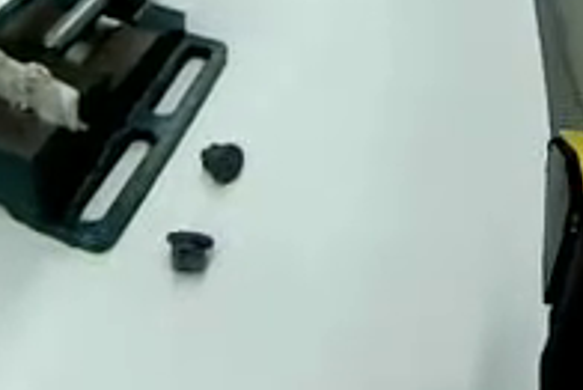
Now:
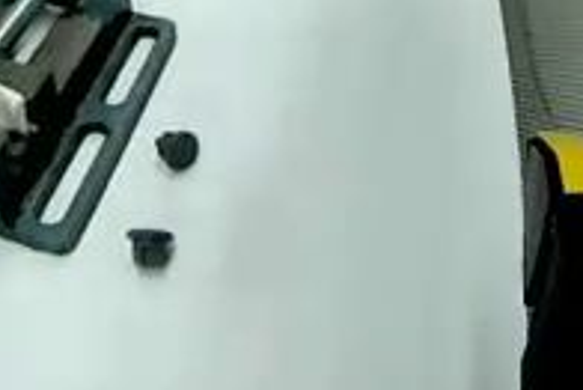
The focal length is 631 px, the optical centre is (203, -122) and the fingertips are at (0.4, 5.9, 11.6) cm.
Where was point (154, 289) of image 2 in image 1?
[189, 292]
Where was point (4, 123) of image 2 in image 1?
[53, 119]
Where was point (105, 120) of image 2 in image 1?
[152, 129]
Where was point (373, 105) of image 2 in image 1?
[415, 132]
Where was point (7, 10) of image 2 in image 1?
[64, 15]
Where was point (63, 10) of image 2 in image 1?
[118, 22]
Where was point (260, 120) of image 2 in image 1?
[306, 142]
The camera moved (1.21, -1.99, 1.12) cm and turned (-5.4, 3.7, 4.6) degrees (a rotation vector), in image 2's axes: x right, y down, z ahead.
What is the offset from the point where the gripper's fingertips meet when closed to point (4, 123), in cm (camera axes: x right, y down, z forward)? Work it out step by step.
Same point in image 1: (53, 119)
Lens distortion: too large to triangulate
Depth ≈ 23.7 cm
Right of the camera ≈ -8.2 cm
Down from the camera ≈ 10.1 cm
From the fingertips = (right, down, depth) - fingertips = (-8.2, 10.1, 23.7) - (0.4, 5.9, 11.6) = (-8.6, 4.2, 12.1) cm
Between the fingers? no
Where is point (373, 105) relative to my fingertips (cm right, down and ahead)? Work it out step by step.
Same point in image 1: (415, 132)
Lens distortion: too large to triangulate
Depth ≈ 29.2 cm
Right of the camera ≈ 8.5 cm
Down from the camera ≈ 11.3 cm
From the fingertips = (right, down, depth) - fingertips = (8.5, 11.3, 29.2) - (0.4, 5.9, 11.6) = (8.1, 5.4, 17.6) cm
Between the fingers? no
